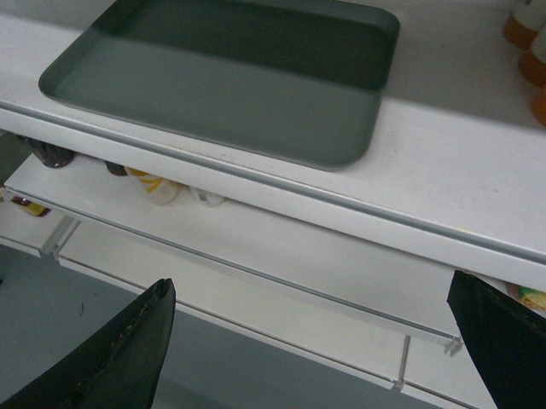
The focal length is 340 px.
Who is nearer to the camera, the tray near (x=231, y=77) or the shelf near (x=461, y=170)? Use a full sentence. -> When the tray near (x=231, y=77) and the shelf near (x=461, y=170) are compared by distance to the camera, the closer is the shelf.
Check which of point (x=386, y=43) and point (x=306, y=200) is farther from the camera. Use a full sentence. -> Of point (x=386, y=43) and point (x=306, y=200), the one sitting further away is point (x=386, y=43).
Compare point (x=501, y=79) with point (x=117, y=181): which one is closer to the camera? Use a full sentence. -> Of point (x=501, y=79) and point (x=117, y=181), the one in front from the camera's view is point (x=501, y=79).
What's the spatial distance between point (x=386, y=43) and the shelf near (x=461, y=170) in cm? Use a full sentence. -> Going straight from point (x=386, y=43) to the shelf near (x=461, y=170) covers 19.1 cm.
Range to point (x=532, y=267) in cm? Use a full sentence. -> Seen from the camera, point (x=532, y=267) lies at a depth of 26.5 cm.
depth from camera for point (x=299, y=175)
Use cm. Use a full sentence. -> The distance between the camera and point (x=299, y=175) comes out to 31.0 cm.
what is distance of point (x=426, y=174) to the camera
Use cm. Use a full sentence. -> Seen from the camera, point (x=426, y=174) lies at a depth of 31.0 cm.
Point (x=299, y=175) is how far from the tray near (x=231, y=77) in cm? Use a full sentence. -> The segment joining the tray near (x=231, y=77) and point (x=299, y=175) has a length of 15.5 cm.
